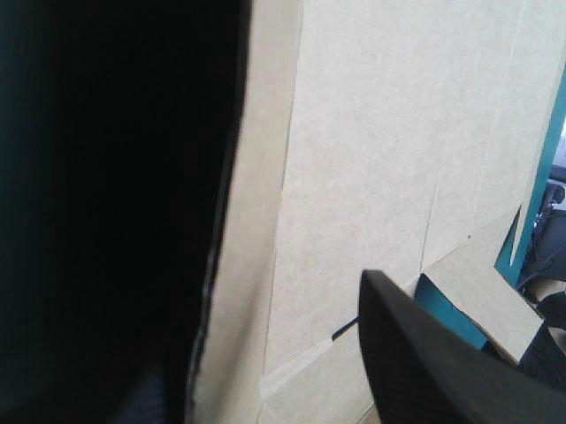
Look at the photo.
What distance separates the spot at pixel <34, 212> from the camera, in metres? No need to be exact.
approximately 0.10 m
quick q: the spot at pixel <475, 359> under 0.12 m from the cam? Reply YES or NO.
YES
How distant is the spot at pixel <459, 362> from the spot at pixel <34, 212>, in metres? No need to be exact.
approximately 0.09 m
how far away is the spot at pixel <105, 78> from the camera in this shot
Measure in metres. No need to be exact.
approximately 0.10 m
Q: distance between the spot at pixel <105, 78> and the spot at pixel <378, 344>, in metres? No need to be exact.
approximately 0.09 m
